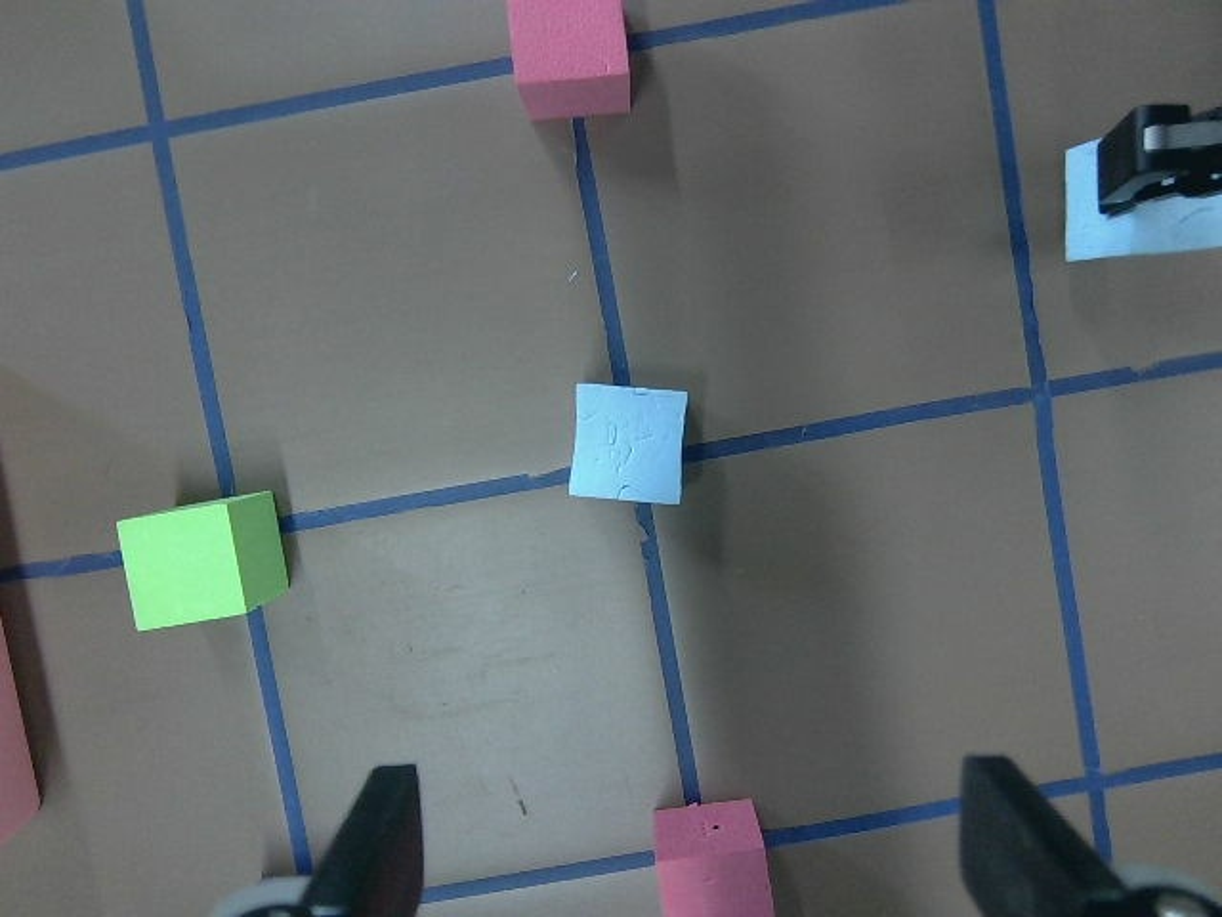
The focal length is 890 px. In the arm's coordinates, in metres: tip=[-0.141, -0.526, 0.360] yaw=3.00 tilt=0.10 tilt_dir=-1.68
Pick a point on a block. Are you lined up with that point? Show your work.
Block: at (205, 562)
Spot straight below the gripper: (645, 548)
Error right in the image ≈ -0.235 m
Error up in the image ≈ 0.004 m
Image right, in the arm's axes = (cos(yaw), sin(yaw)) = (cos(3.00), sin(3.00)) = (-0.990, 0.141)
Image up, in the arm's axes = (-sin(yaw), cos(yaw)) = (-0.141, -0.990)
Move = error right * image right + error up * image up = -0.235 * (-0.990, 0.141) + 0.004 * (-0.141, -0.990) = (0.232, -0.037) m
Goal = tip + move = (-0.141, -0.526) + (0.232, -0.037) = (0.091, -0.563) m
Length of the move = sqrt(0.232^2 + (-0.037)^2) = 0.235 m
Lined up (within 0.02 m)? 0.235 >= 0.02, so no
